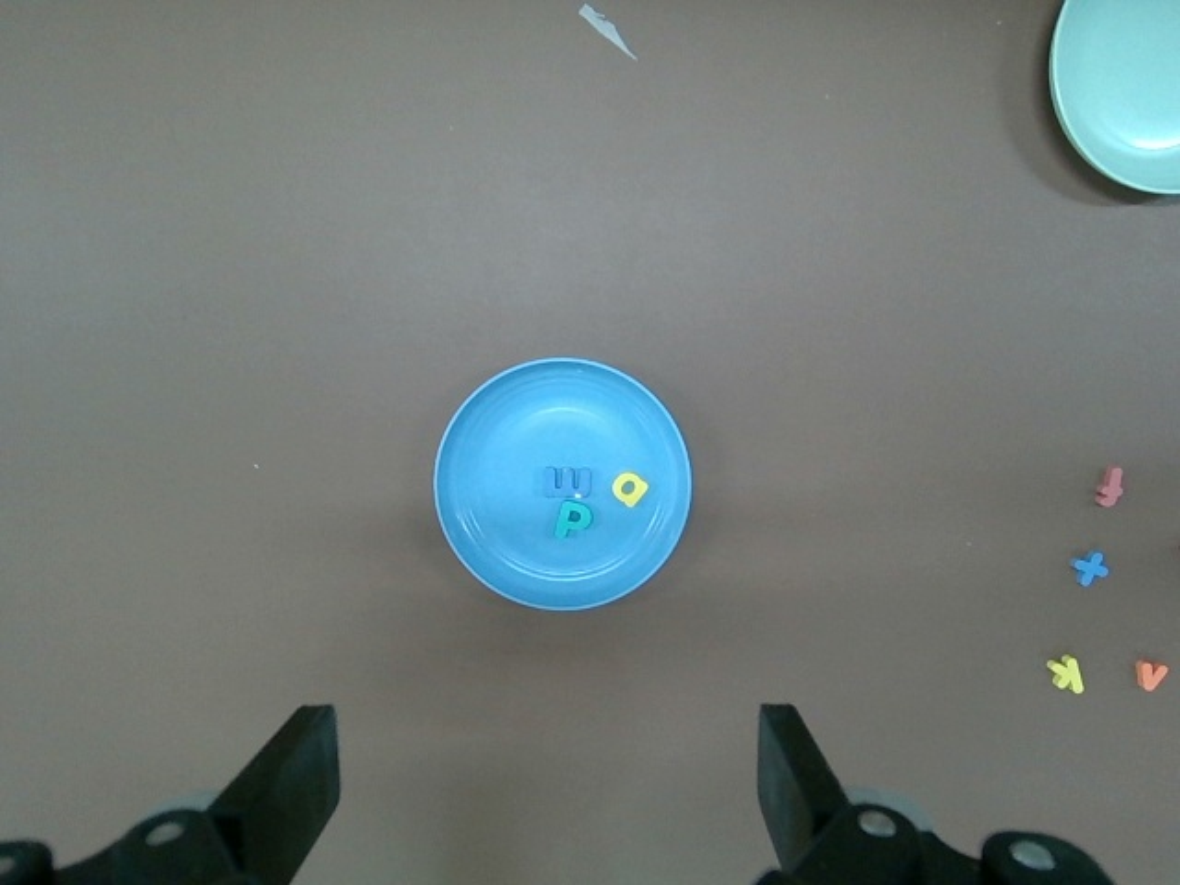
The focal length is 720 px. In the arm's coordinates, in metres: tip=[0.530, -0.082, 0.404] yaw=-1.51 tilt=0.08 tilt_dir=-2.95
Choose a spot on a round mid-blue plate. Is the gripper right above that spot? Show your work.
Round mid-blue plate: pixel (563, 471)
Where the gripper would land: (577, 443)
Error right in the image ≈ -0.011 m
Error up in the image ≈ -0.022 m
Image right, in the arm's axes = (cos(yaw), sin(yaw)) = (cos(-1.51), sin(-1.51)) = (0.061, -0.998)
Image up, in the arm's axes = (-sin(yaw), cos(yaw)) = (0.998, 0.061)
Move = error right · image right + error up · image up = -0.011 · (0.061, -0.998) + (-0.022) · (0.998, 0.061) = (-0.023, 0.010) m
Target = tip + move = (0.530, -0.082) + (-0.023, 0.010) = (0.507, -0.072) m
Length of the move = √((-0.023)² + 0.010²) = 0.025 m
Lined up (within 0.02 m)? 0.025 ≥ 0.02, so no
